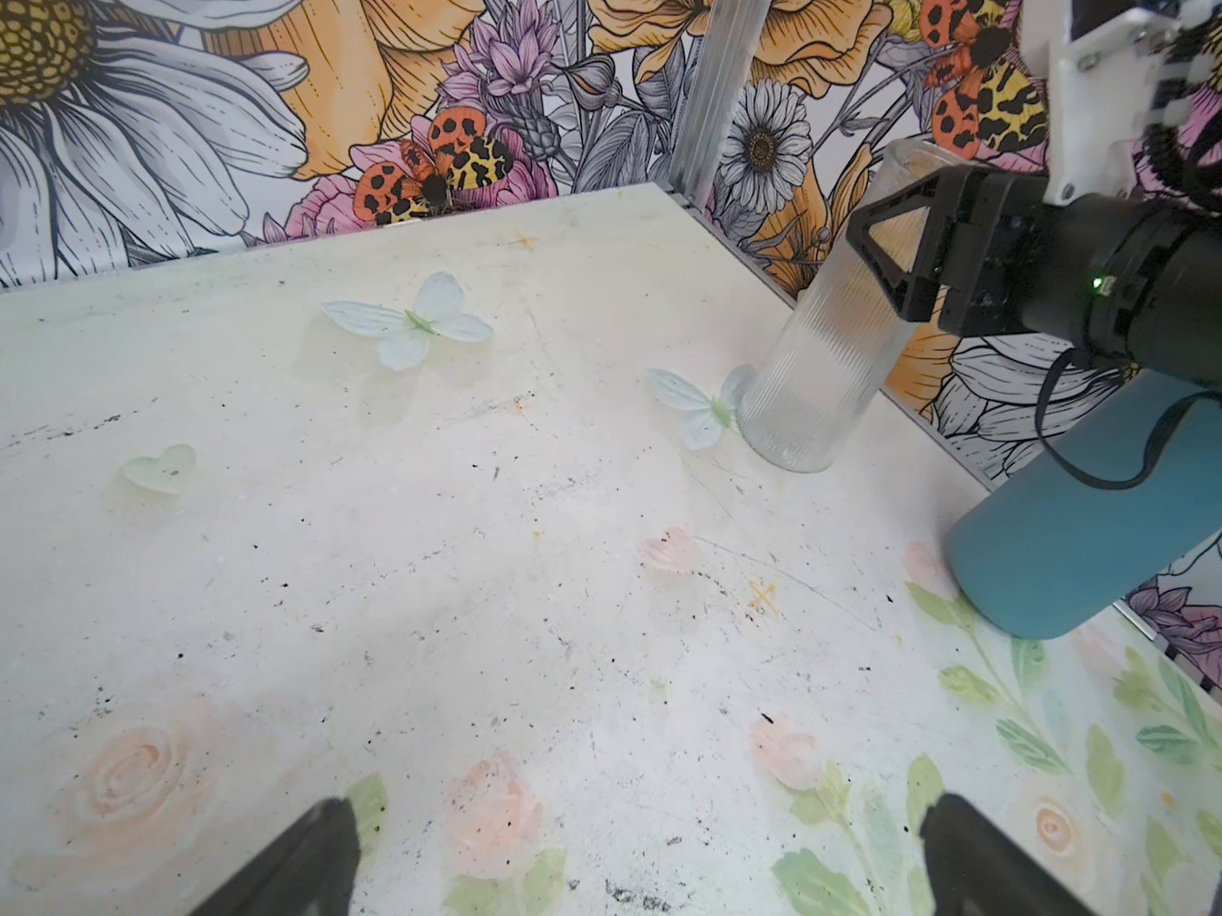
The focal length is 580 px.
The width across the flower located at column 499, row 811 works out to 1.6 inches.
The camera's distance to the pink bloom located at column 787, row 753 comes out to 12.8 inches.
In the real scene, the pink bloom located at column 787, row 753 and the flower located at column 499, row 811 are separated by 6.2 inches, point to point.
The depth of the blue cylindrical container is 14.4 inches.
